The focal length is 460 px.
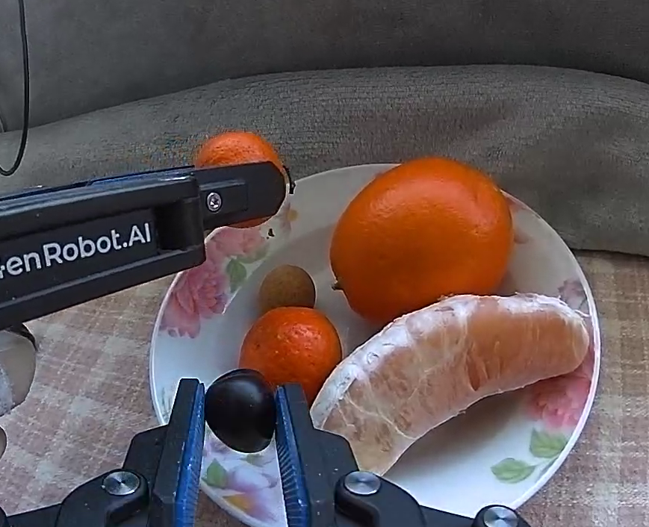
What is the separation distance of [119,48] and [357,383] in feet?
0.793

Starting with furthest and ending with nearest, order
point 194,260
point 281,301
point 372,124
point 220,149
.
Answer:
point 372,124, point 281,301, point 220,149, point 194,260

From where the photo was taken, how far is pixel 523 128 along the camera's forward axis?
198mm

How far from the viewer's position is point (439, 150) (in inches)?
8.66

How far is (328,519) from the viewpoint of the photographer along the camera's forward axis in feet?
0.230

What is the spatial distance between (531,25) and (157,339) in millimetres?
227

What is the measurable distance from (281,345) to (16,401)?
89mm

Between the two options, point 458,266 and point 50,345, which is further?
point 50,345

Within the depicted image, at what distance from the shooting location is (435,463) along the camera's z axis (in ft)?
0.480

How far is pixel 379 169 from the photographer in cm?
23.0

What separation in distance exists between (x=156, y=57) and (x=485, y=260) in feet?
0.711

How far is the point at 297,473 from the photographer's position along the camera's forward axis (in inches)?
3.23

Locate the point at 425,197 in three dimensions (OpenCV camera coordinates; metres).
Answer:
(0.036, -0.023, 0.161)

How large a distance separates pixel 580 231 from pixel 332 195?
0.429ft

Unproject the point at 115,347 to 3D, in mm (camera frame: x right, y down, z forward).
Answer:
(-109, 44, 221)

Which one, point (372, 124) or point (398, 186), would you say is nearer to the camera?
point (398, 186)

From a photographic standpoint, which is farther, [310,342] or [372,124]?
[372,124]

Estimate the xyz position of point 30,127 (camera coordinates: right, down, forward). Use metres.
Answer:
(-0.227, -0.113, 0.300)

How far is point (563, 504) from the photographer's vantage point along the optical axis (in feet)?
0.455

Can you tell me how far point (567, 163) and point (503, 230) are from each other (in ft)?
0.237

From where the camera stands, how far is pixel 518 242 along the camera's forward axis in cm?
19.0

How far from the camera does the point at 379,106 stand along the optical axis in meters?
0.217

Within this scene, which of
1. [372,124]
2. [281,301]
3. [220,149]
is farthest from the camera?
[372,124]
